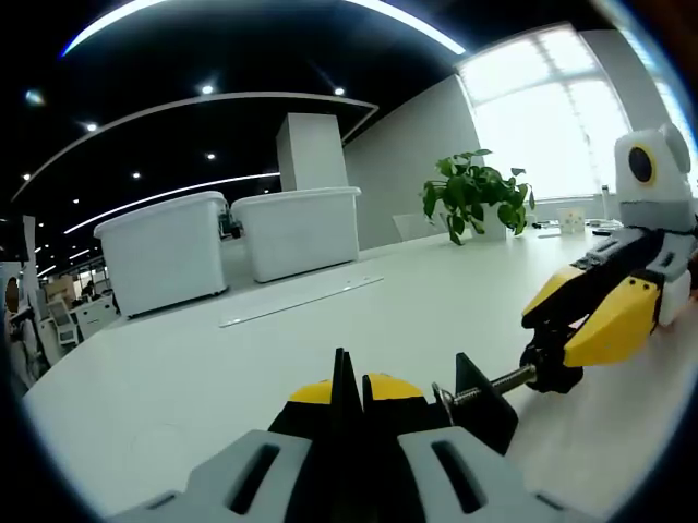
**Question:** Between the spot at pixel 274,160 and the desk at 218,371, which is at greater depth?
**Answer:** The spot at pixel 274,160

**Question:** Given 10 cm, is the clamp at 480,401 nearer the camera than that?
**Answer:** Yes

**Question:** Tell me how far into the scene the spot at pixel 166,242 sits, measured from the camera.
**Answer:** 44 cm

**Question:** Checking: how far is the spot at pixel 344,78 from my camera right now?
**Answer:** 226 cm

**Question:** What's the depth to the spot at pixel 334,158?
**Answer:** 286 cm

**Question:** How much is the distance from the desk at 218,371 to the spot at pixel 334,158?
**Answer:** 310 cm

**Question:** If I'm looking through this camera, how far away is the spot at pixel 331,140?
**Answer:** 283 cm

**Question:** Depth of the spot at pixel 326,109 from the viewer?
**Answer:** 298 cm

